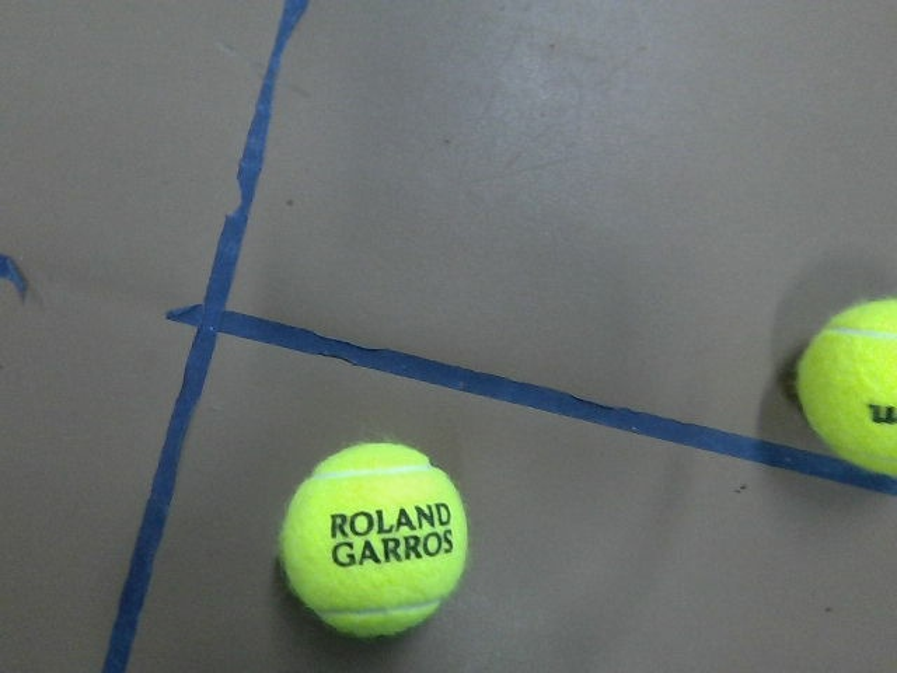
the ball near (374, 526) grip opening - 6.5 cm
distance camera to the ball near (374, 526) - 21.9 cm
